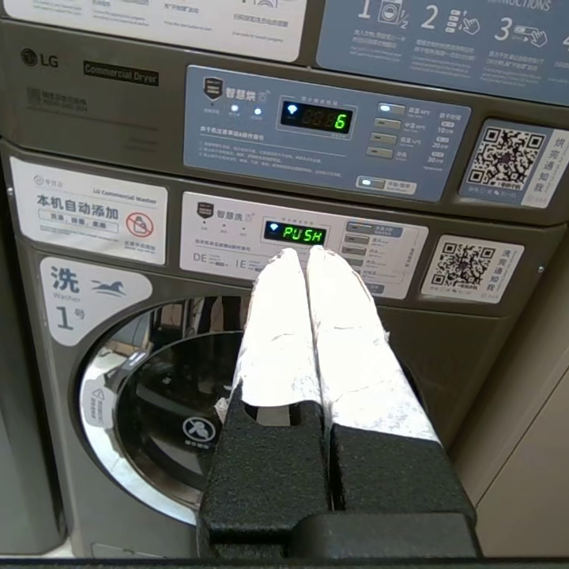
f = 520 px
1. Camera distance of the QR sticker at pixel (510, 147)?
Approximately 52.7 centimetres.
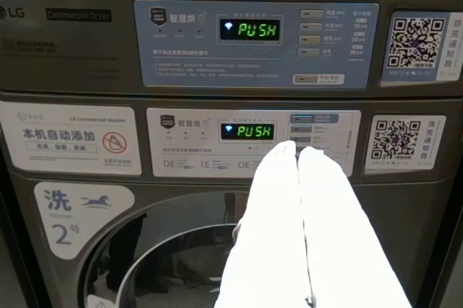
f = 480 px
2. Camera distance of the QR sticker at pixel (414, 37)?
Approximately 58.4 centimetres.
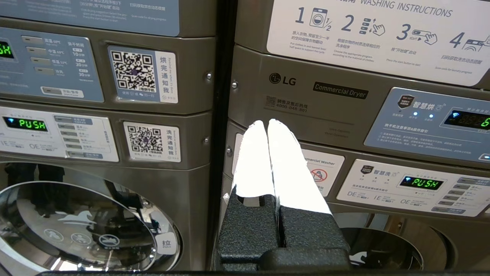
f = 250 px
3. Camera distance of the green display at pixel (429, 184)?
Approximately 44.3 centimetres.
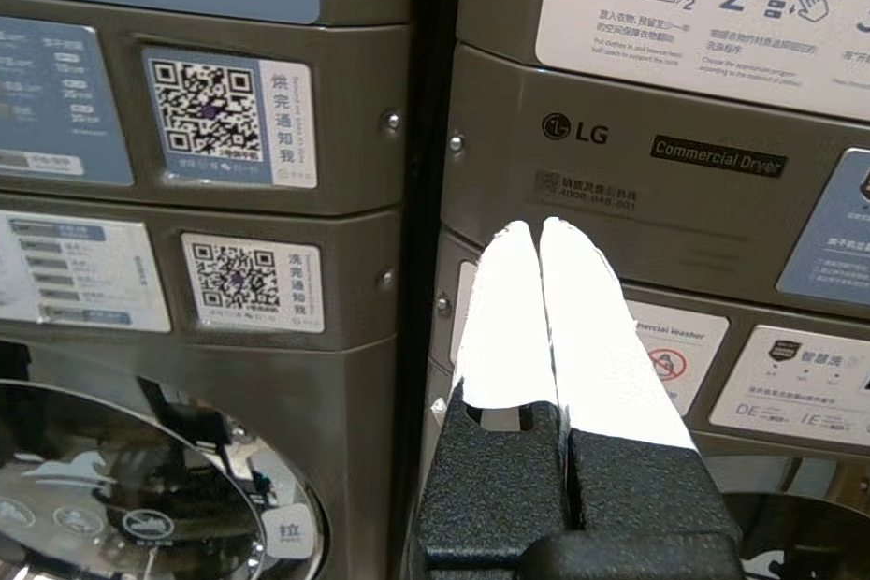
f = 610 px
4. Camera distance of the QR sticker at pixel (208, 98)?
Approximately 37.4 centimetres.
